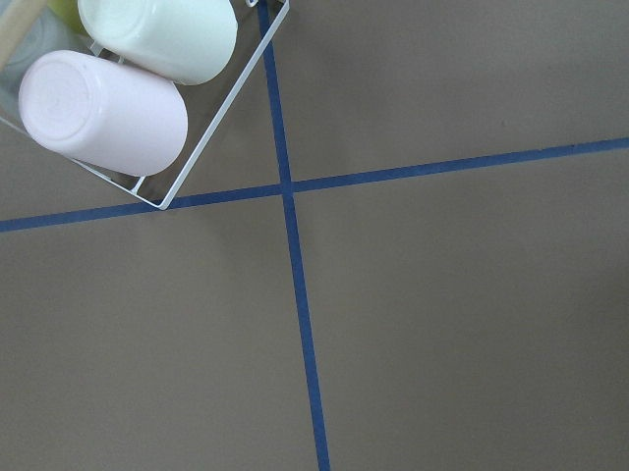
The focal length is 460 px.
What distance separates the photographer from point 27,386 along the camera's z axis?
0.396m

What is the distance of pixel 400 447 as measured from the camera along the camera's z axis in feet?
1.294

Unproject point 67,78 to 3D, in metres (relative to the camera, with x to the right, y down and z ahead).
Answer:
(-0.137, -0.088, 0.252)

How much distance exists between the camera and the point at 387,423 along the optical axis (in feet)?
1.300

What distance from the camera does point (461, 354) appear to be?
402 mm

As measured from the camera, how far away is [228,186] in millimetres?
414

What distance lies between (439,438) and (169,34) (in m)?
0.376

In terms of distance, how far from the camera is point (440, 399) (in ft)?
1.307

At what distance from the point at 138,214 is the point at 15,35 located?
7.38 inches

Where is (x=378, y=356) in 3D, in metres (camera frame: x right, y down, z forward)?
(0.056, 0.104, 0.401)

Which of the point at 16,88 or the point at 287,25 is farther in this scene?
the point at 287,25

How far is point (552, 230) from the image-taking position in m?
0.412

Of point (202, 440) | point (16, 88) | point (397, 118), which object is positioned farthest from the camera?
point (397, 118)

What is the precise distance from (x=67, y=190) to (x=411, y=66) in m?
0.334

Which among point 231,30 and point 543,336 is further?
point 543,336

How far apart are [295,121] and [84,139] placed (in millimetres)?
205

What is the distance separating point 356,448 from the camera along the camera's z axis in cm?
39.4

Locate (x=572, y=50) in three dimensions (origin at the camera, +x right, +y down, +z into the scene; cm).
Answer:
(24.2, -17.7, 42.8)

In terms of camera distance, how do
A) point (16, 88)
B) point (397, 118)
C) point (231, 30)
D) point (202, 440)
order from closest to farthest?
1. point (16, 88)
2. point (231, 30)
3. point (202, 440)
4. point (397, 118)

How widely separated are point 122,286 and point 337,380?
8.15 inches

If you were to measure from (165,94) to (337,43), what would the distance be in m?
0.191

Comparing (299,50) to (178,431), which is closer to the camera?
(178,431)

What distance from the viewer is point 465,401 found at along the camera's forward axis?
398 millimetres
